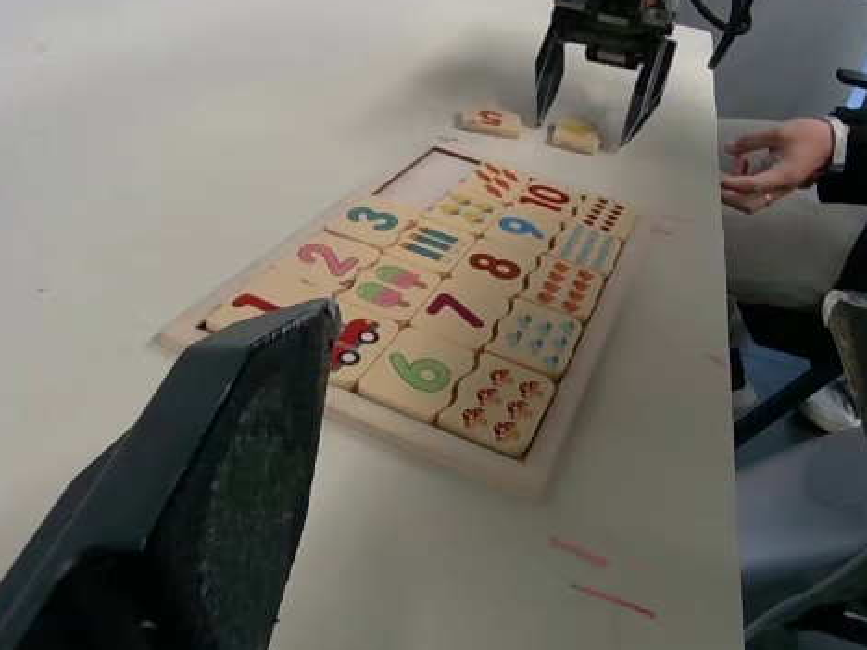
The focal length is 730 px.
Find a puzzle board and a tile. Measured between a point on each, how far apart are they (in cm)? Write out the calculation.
Puzzle board: pixel (477, 276), depth ≈ 28.9 cm
Tile: pixel (415, 375), depth ≈ 23.4 cm
Gap across the image ≈ 3.3 cm
Depth gap = 28.9 − 23.4 = 5.5 cm
Straight-line distance = √(gap across the image² + depth gap²) = √(3.3² + 5.5²) = 6.4 cm
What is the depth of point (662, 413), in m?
0.25
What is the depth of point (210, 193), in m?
0.31
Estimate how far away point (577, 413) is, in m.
0.24
